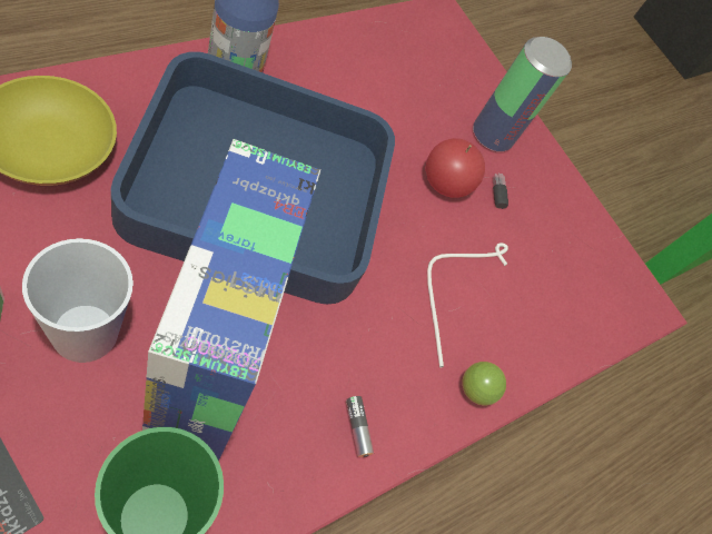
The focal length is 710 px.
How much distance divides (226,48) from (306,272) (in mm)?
252

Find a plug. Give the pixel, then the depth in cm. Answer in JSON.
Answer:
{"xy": [500, 191], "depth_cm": 77.4}

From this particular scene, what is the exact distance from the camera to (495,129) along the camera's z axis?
78.4 centimetres

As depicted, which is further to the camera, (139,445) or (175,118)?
(175,118)

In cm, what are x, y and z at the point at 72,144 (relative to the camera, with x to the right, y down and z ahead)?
(-26.5, -11.5, 66.2)

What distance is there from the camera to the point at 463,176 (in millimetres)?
720

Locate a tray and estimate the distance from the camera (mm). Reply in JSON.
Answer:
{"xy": [269, 120], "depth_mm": 742}

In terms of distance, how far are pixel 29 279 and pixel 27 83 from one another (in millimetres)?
244

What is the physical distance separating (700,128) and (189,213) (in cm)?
194.2

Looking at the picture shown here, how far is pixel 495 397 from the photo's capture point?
0.632 metres

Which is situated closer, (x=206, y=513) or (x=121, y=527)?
(x=206, y=513)

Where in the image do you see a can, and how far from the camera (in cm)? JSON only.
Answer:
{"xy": [522, 92], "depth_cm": 73.3}

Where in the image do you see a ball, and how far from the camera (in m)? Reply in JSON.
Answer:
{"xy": [484, 383], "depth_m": 0.628}

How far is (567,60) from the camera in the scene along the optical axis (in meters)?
0.717

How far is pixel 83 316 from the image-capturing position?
58.9 cm

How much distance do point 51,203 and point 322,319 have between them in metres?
0.264

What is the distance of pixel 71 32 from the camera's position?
5.429 ft

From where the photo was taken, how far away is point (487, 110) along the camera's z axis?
78.4 cm

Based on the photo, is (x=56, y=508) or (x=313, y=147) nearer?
(x=56, y=508)

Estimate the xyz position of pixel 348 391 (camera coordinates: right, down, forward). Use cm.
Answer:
(-0.6, 11.0, 62.8)

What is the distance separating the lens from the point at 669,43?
2.239m
